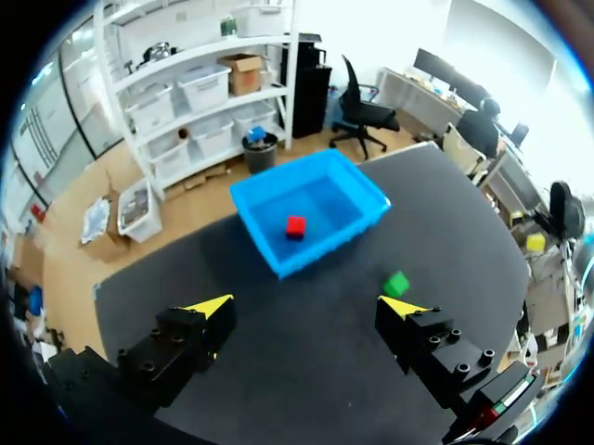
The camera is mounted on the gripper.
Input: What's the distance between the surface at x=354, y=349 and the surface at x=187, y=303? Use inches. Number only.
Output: 11.0
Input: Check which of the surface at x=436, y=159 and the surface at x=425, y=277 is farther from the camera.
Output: surface at x=436, y=159
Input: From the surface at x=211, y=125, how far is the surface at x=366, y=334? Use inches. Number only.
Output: 58.1
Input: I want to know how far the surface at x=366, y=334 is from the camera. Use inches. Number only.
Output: 10.6
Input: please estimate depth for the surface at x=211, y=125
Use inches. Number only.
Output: 45.3
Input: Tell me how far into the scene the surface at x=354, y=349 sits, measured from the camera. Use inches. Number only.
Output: 10.1
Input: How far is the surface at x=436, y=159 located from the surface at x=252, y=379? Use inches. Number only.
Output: 31.3
